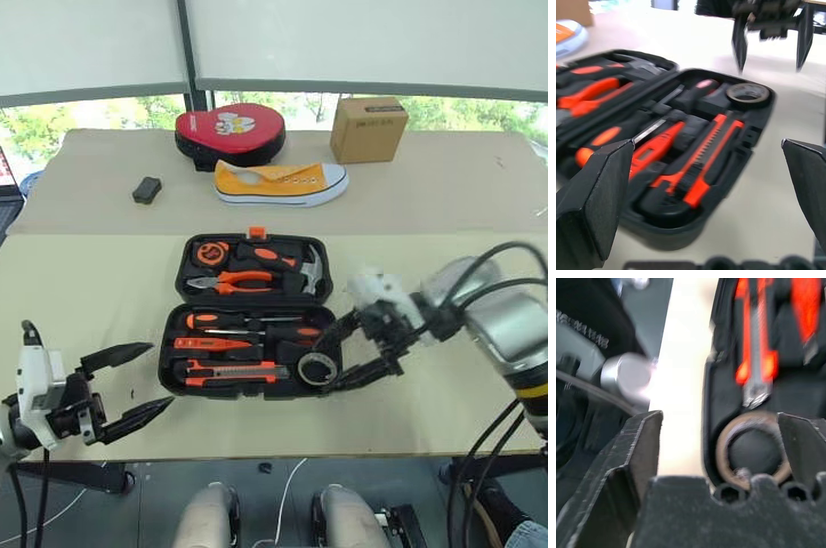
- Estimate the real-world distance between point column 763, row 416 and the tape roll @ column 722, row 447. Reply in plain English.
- Looks like 3.6 cm.
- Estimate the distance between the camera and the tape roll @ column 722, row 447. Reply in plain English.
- That's 14.9 cm.
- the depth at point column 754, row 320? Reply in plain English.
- I'd estimate 17.9 cm.
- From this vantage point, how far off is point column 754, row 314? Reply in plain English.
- Roughly 18.2 cm from the viewpoint.
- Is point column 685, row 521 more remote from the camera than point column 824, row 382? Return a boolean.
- False
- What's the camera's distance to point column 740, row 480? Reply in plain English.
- The depth is 13.9 cm.
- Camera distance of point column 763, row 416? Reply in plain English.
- The depth is 15.0 cm.
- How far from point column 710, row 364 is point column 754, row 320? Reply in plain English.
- ~5.4 cm
